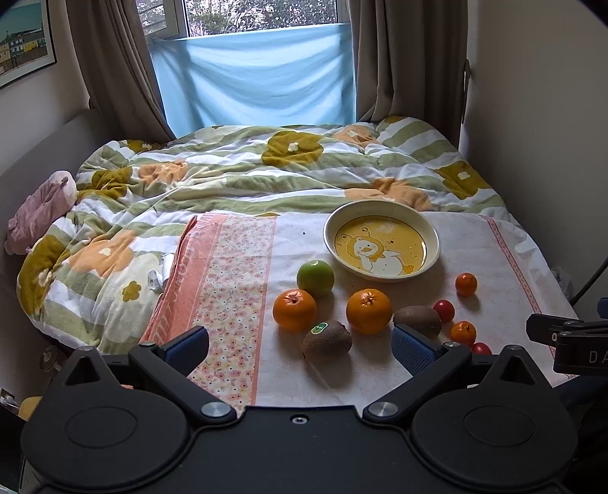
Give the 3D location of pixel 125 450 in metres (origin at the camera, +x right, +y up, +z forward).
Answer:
(-0.036, -0.038, 0.040)

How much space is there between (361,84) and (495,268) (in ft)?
3.912

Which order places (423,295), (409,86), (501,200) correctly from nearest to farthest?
(423,295) < (501,200) < (409,86)

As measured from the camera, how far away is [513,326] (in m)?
0.337

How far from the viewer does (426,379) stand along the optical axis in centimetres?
7.3

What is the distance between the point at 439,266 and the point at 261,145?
0.958 meters

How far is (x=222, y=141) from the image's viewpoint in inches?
48.46

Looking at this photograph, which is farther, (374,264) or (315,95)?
(315,95)

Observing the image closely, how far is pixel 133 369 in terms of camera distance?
0.082 metres

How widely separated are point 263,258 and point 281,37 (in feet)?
4.592

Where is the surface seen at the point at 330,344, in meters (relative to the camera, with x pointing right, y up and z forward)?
(0.036, -0.094, 0.320)

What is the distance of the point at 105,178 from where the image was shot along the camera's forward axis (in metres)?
1.006

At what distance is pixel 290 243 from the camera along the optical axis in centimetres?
49.8

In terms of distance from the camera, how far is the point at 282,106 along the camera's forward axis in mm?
1459

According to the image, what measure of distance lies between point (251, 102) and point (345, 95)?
1.793ft

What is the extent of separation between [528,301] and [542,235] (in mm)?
706

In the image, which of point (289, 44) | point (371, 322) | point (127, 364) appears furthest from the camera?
point (289, 44)

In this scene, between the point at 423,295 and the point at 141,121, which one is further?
the point at 141,121

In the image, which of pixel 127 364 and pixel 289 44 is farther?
pixel 289 44

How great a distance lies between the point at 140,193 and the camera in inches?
39.62

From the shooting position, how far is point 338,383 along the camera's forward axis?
0.319 meters

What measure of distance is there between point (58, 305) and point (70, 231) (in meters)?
0.346

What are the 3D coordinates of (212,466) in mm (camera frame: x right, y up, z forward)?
(-17, -39, 43)
